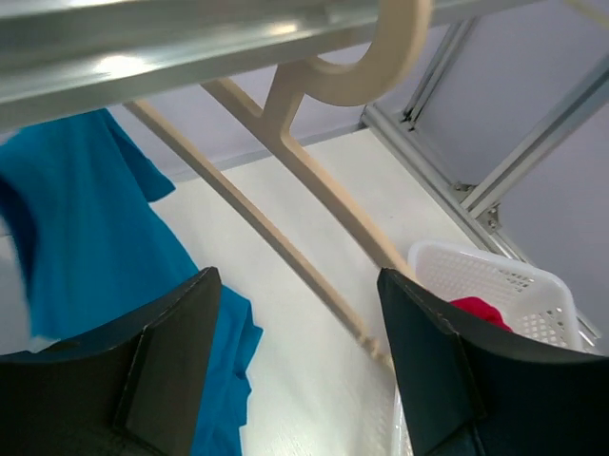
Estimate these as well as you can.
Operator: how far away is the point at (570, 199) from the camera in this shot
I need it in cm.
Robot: 62.0 cm.
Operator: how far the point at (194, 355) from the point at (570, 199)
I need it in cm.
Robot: 70.5 cm.
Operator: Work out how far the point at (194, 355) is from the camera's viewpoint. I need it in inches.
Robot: 4.5 in.
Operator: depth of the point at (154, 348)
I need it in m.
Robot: 0.083 m.
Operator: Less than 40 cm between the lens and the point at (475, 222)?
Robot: No.
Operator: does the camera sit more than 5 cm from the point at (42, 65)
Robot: Yes.
